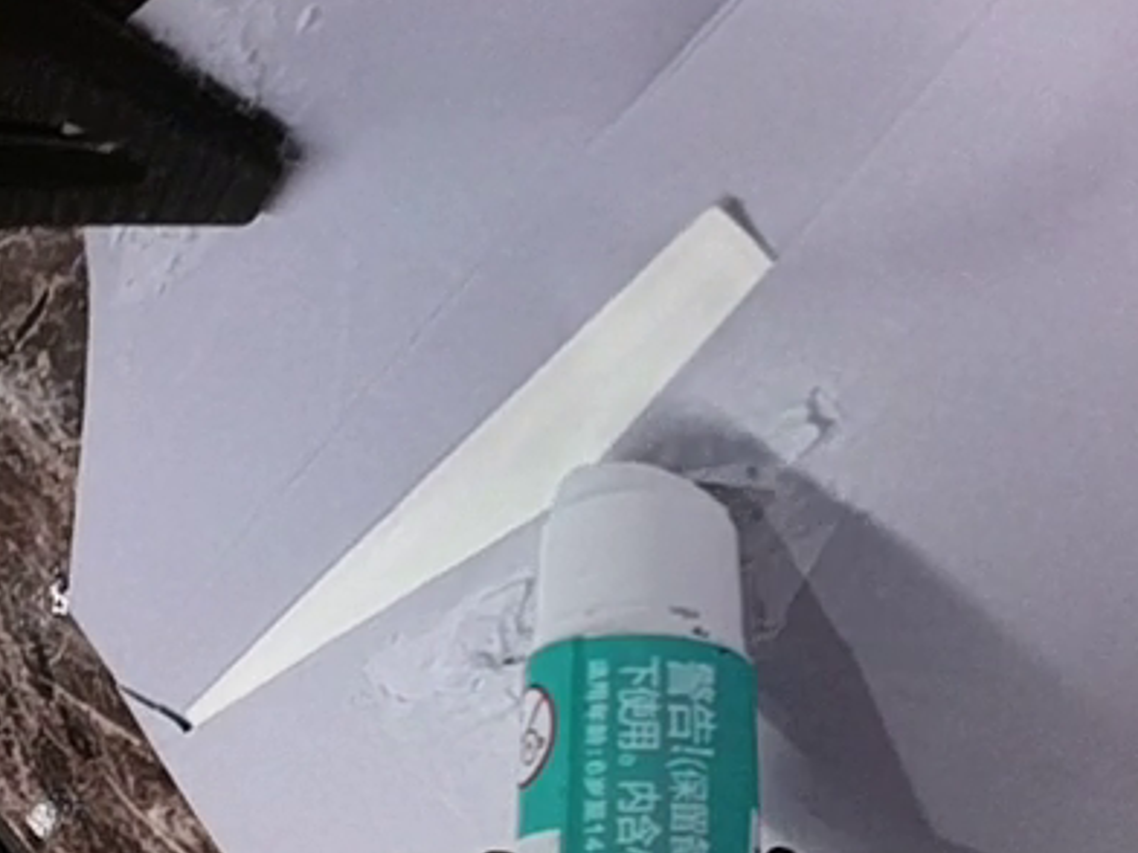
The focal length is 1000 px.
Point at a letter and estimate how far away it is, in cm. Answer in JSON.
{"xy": [509, 462], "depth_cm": 12.1}
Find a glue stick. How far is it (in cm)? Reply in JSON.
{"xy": [634, 691], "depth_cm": 8.3}
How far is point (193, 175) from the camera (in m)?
0.109
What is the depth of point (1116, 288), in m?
0.090
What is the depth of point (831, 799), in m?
0.110
